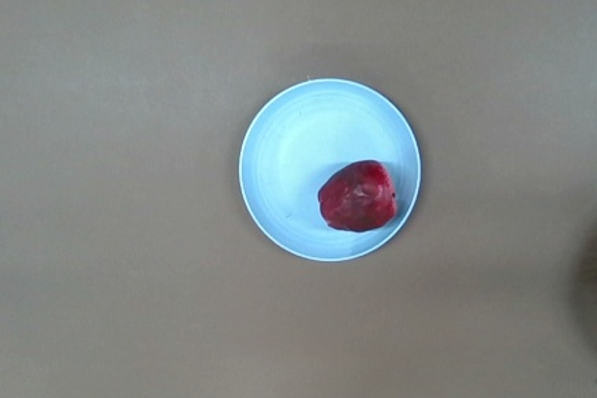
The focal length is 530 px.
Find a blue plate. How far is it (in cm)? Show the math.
Pixel: (324, 125)
Endpoints: (239, 170), (420, 170)
Size in pixels = 420 - 239 = 181 px
True size: about 19.8 cm
Depth = focal length * true size / size in pixels = 530 * 19.8 / 181 = 58.0 cm
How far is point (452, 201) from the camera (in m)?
0.607
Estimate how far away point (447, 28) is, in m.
0.567
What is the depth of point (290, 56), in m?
0.579
